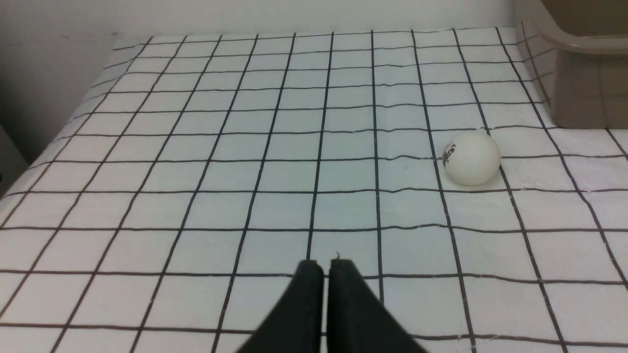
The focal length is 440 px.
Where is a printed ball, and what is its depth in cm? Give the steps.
Position in the image: (470, 158)
Edge pixels: (467, 131), (475, 186)
Apparent span = sqrt((475 - 467)^2 + (186 - 131)^2) = 56 px
Real span ≈ 4.0 cm
Depth = focal length * real span / apparent span = 440 * 4.0 / 56 = 31.4 cm
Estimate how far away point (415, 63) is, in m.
0.47
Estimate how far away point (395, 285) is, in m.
0.27
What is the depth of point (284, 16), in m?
0.53
